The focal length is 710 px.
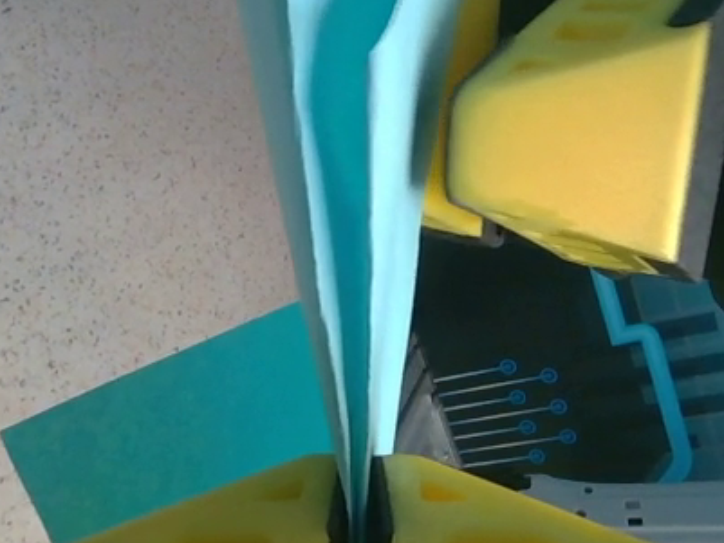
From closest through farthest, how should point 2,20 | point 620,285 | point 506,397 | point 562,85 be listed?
point 562,85 → point 2,20 → point 620,285 → point 506,397

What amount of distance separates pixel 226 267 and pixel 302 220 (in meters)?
0.42

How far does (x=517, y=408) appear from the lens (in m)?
0.77

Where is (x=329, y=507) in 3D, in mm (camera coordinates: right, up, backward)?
(-3, -25, -75)

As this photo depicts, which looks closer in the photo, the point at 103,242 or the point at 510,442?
the point at 103,242

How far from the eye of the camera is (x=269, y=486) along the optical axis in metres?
0.08

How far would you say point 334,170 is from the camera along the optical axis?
0.07 metres

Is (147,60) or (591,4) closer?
(591,4)

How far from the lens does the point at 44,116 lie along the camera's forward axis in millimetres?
358

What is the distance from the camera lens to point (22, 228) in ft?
1.09

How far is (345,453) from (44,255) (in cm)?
30.7

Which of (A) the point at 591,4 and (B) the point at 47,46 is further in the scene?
(B) the point at 47,46

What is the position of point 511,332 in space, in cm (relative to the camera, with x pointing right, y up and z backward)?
(15.7, -6.3, -74.7)

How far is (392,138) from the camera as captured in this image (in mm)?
77

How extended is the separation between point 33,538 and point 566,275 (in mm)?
544

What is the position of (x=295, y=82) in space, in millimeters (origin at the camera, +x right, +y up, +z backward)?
(-6, 17, -60)

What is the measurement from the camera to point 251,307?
500 millimetres

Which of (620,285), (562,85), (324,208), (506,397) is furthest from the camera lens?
(506,397)

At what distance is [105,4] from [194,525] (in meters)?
0.42

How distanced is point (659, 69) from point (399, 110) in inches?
1.52

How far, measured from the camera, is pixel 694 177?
4.05 inches

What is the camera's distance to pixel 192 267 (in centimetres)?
44.6

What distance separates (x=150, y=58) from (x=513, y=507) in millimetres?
441
